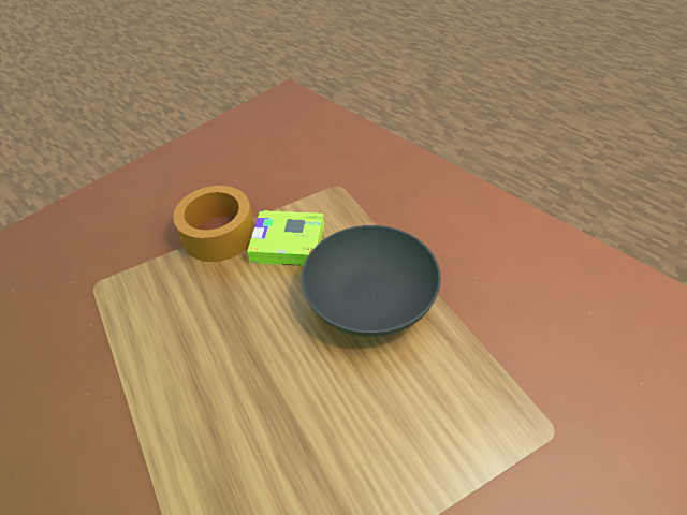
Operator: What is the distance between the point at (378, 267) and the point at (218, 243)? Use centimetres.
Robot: 22
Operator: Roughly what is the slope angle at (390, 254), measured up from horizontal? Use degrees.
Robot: 42
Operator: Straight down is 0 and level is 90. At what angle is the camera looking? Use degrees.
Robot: 42
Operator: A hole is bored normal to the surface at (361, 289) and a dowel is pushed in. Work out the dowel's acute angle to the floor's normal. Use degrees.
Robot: 0
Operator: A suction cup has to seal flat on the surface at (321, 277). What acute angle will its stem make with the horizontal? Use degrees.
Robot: 46
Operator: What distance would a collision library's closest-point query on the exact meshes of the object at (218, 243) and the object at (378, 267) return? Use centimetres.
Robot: 11
